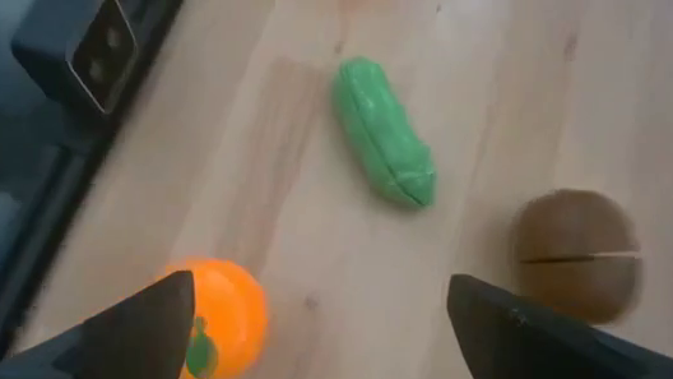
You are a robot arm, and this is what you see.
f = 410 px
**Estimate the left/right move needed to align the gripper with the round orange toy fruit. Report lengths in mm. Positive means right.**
-33

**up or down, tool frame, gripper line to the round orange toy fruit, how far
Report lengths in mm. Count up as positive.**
-36

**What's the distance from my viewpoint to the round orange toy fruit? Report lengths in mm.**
159

